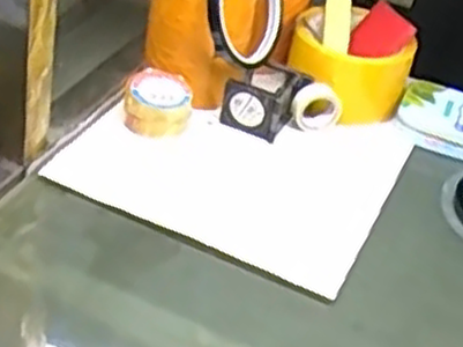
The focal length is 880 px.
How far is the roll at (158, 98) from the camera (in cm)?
64.2
